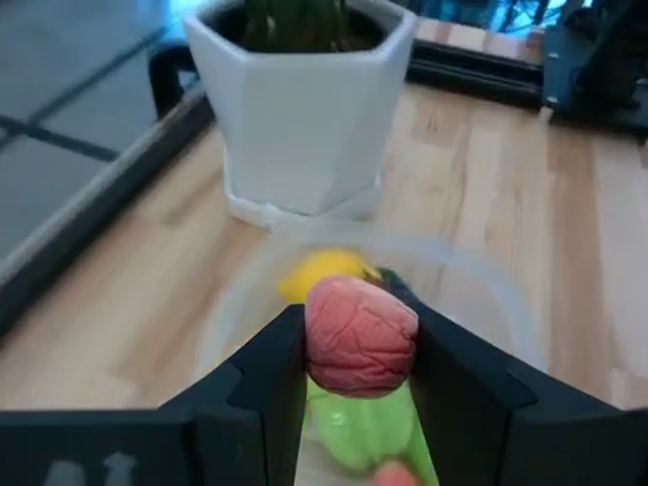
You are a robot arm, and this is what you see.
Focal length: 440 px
required jaw opening for the bumpy pink-red fruit at (361, 323) ... 1 inch
